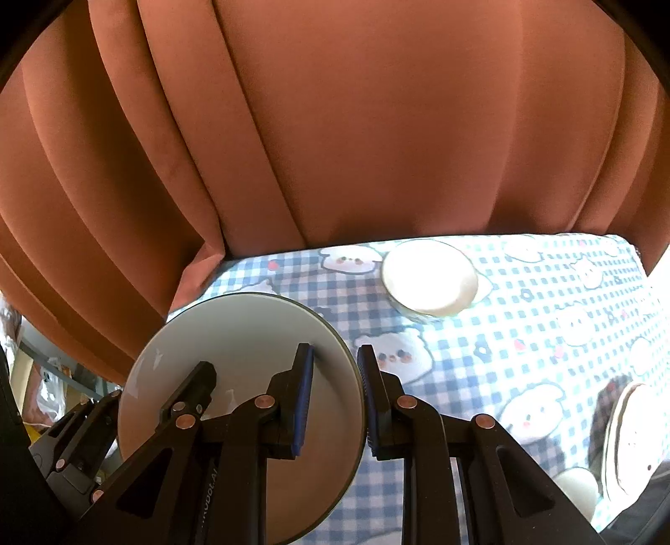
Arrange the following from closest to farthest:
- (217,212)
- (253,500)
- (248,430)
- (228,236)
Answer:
(253,500) → (248,430) → (217,212) → (228,236)

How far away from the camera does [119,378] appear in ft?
2.221

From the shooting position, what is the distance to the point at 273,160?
0.310m

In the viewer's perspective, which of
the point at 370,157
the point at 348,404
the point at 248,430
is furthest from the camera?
the point at 370,157

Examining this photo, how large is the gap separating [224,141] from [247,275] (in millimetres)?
238

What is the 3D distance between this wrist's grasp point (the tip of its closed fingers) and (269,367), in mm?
37

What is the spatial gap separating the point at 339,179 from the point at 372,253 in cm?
14.2

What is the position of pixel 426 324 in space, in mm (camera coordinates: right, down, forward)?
(130, 51, 341)

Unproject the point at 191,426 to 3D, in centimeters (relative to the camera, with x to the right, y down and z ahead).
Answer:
(-4.2, 4.1, 6.0)

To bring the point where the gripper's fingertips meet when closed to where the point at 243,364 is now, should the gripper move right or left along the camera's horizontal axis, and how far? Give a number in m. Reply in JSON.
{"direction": "left", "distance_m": 0.052}

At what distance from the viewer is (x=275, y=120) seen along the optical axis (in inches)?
10.31

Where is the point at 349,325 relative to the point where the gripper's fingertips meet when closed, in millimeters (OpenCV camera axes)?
(22, 15, 226)

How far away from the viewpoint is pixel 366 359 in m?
0.102

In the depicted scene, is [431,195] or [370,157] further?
[431,195]

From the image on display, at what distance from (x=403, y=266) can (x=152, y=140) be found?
368mm

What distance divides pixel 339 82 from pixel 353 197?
0.591 ft

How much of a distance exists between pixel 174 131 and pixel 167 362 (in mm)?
277

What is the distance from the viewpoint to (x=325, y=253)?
1.456 feet

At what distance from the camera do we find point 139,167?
1.006ft

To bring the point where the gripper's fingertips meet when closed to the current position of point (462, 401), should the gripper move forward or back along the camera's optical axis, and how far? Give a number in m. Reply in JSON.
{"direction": "forward", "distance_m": 0.137}

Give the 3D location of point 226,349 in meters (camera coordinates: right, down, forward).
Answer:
(-0.060, 0.034, 0.134)

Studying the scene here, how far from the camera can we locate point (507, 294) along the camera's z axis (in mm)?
349

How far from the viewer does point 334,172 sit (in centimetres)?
33.6

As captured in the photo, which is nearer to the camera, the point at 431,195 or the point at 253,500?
the point at 253,500

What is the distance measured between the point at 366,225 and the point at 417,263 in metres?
0.123

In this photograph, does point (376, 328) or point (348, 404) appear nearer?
point (348, 404)

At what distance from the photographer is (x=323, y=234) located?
43.8 cm
